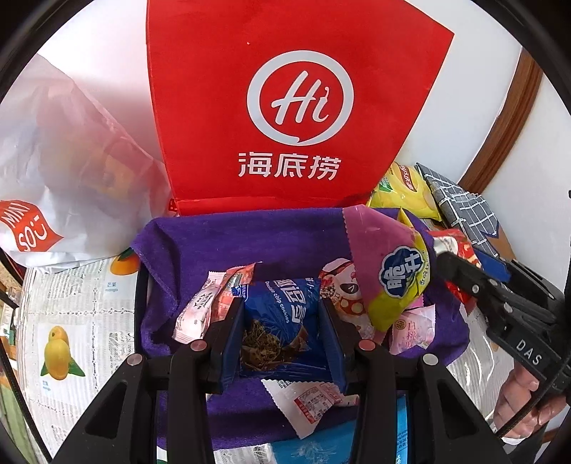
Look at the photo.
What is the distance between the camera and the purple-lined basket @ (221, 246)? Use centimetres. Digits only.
22.9
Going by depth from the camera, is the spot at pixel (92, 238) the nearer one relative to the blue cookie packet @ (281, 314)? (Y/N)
N
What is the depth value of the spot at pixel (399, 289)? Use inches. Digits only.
5.6
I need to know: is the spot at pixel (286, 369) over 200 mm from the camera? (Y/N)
N
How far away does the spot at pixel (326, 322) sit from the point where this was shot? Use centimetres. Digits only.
9.7
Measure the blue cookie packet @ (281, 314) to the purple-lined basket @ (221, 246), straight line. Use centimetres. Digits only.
14.0
